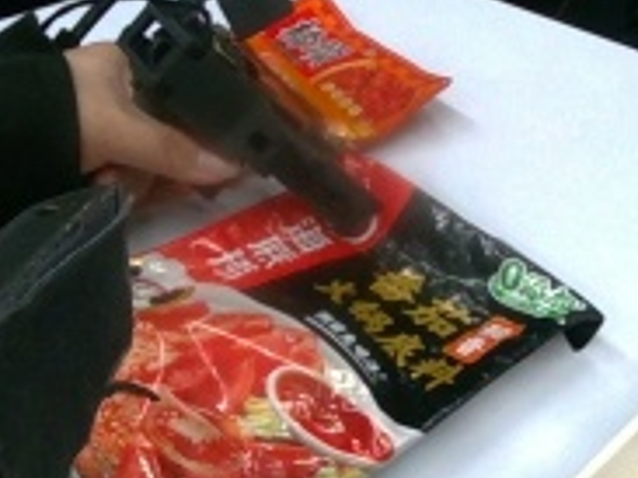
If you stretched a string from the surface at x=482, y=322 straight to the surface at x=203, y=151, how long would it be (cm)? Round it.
15 cm.
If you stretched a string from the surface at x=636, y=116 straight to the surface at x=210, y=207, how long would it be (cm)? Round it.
27 cm.
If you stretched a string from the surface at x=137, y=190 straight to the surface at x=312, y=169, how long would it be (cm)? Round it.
11 cm.
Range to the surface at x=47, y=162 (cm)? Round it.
34 cm.
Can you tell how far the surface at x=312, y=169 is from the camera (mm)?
330 mm.
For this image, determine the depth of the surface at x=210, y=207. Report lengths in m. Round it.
0.40 m.
